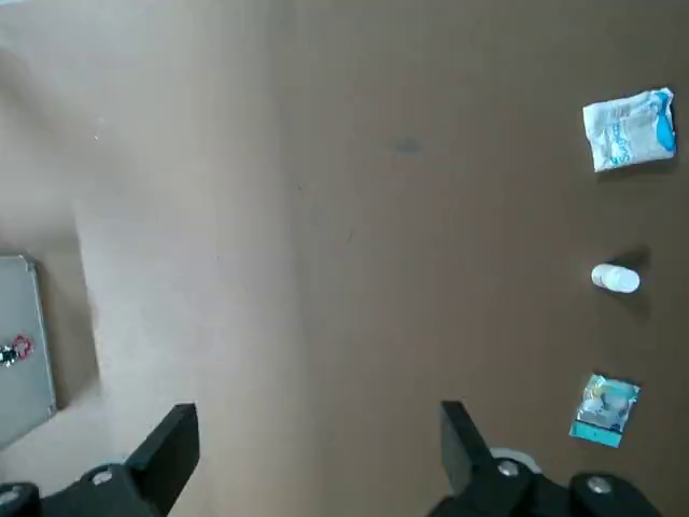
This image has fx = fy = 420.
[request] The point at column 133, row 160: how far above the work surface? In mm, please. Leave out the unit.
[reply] 0
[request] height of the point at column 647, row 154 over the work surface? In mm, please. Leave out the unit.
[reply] 16
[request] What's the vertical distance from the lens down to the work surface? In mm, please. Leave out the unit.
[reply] 590
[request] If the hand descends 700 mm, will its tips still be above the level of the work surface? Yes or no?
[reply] no
